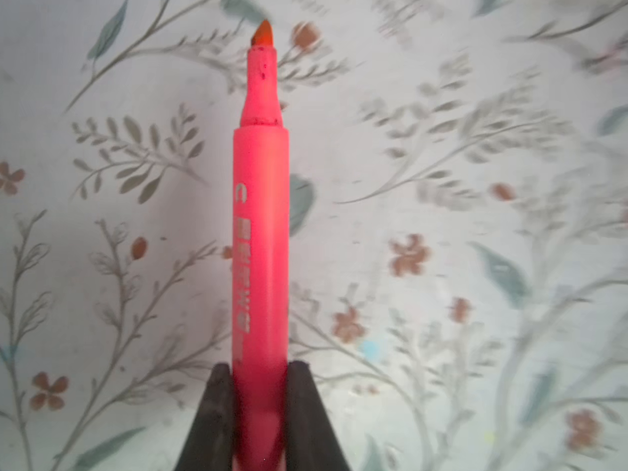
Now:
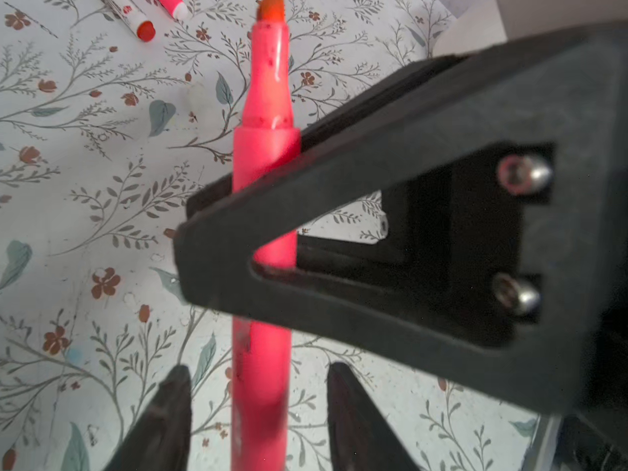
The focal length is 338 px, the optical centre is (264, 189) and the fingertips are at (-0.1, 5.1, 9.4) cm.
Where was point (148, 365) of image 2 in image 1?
[464, 384]
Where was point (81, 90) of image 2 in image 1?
out of view
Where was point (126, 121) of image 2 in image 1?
out of view
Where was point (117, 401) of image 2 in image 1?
[424, 423]
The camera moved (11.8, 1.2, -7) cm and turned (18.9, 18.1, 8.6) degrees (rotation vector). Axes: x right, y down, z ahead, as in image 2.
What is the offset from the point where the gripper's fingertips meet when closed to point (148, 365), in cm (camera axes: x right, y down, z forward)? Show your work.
Same point in image 1: (464, 384)
Lens distortion: small
With the camera's turn undone = (464, 384) rotated by (-18.9, -18.1, -8.6) degrees = (407, 491)
Parallax in x = 407 - 148 = 259 px
Pixels from centre = 407 - 264 = 143 px
Depth = (focal length · move right - pixels from centre · move ahead) / parallax = (338 · 11.8 - 143 · (-7)) / 259 = (3988.4 - (-1001)) / 259 = 4989.4 / 259 = 19.3 cm
Right of the camera ≈ -6.6 cm
Down from the camera ≈ 9.4 cm
From the fingertips = (right, down, depth) - fingertips = (-6.6, 9.4, 19.3) - (-0.1, 5.1, 9.4) = (-6.5, 4.3, 9.9) cm
Would the fingertips close on that exact spot? no
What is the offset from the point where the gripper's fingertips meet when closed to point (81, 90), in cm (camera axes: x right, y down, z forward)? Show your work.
Same point in image 1: out of view, so can't triangulate
Estimated depth ≈ 25.0 cm
Right of the camera ≈ -13.5 cm
Down from the camera ≈ -6.8 cm
From the fingertips = (right, down, depth) - fingertips = (-13.5, -6.8, 25.0) - (-0.1, 5.1, 9.4) = (-13.4, -11.9, 15.6) cm
Would the fingertips close on that exact spot? no
